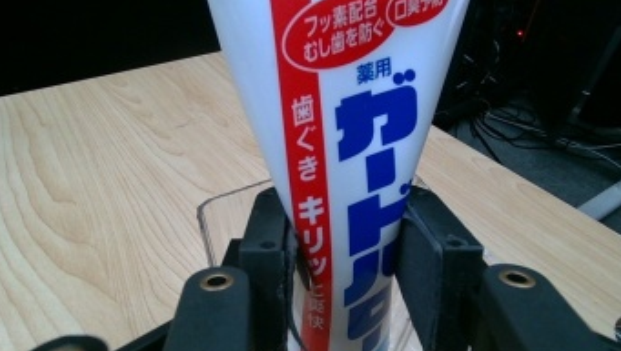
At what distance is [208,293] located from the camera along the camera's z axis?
2.48 inches

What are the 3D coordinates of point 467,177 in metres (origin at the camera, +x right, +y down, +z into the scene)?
(0.143, 0.002, 0.360)

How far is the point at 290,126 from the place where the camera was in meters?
0.07

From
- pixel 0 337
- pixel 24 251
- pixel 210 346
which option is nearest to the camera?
pixel 210 346

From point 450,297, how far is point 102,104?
0.44m

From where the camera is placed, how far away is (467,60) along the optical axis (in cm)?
165.5

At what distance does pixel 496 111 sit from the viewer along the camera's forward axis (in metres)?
1.89

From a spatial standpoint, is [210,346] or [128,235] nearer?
[210,346]

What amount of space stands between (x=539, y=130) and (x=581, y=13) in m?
0.49

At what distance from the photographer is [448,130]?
5.620 ft

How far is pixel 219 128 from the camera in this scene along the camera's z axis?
0.40 metres

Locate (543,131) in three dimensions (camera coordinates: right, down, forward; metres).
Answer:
(1.041, -0.195, 1.764)

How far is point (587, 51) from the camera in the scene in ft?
4.97

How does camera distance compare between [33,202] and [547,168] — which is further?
[547,168]

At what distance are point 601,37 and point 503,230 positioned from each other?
5.121ft

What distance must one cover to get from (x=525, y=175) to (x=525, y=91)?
674 mm

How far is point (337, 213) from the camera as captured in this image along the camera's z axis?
0.260 ft

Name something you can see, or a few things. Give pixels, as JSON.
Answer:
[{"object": "toothpaste tube", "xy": [354, 151]}]
